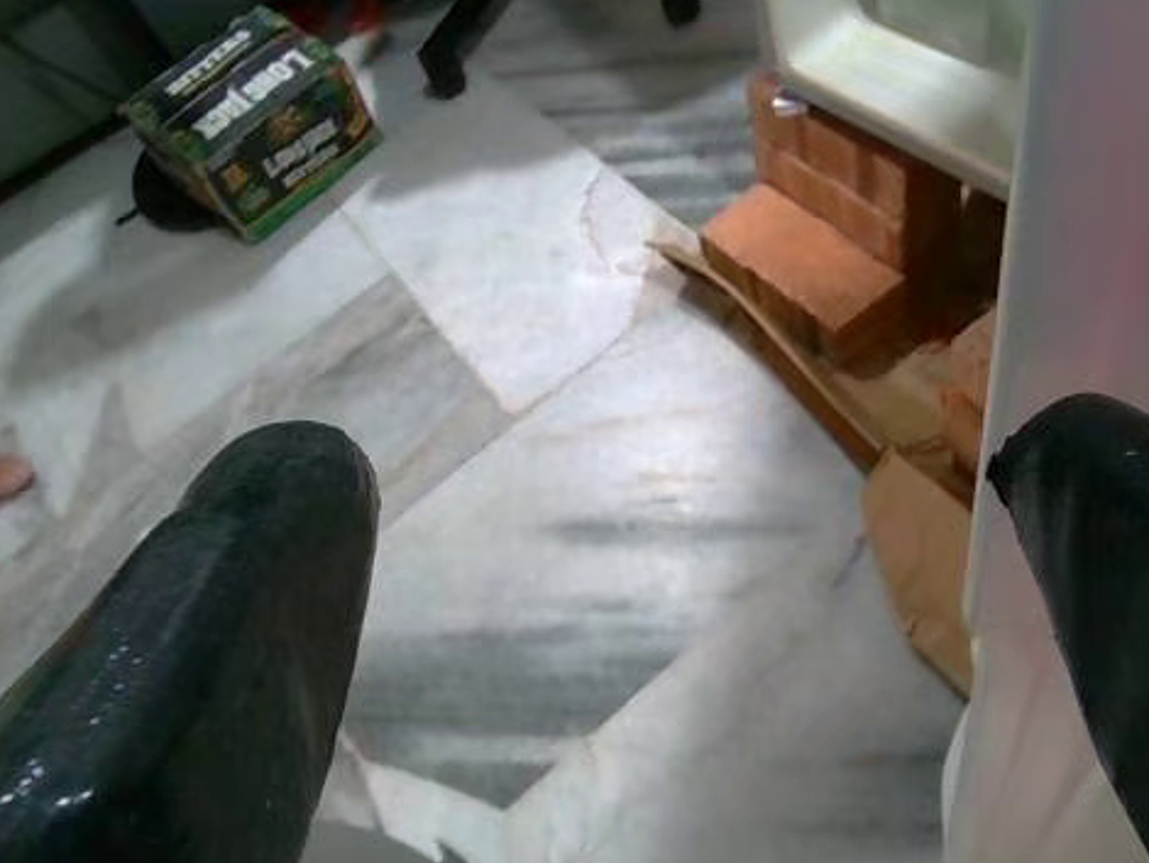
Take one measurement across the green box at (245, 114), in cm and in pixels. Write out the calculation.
Actual size ≈ 24.5 cm
Opposite edges: (196, 50), (312, 201)
Size in pixels = sqrt((312 - 196)^2 + (201 - 50)^2) = 190 px
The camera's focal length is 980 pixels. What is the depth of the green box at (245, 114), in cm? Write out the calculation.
Depth = focal length * actual size / size in pixels = 980 * 24.5 / 190 = 126.4 cm
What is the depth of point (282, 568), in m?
0.074
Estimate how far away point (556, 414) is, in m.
1.020
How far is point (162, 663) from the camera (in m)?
0.061
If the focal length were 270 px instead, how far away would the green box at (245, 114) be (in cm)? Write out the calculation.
Depth = focal length * actual size / size in pixels = 270 * 24.5 / 190 = 34.8 cm
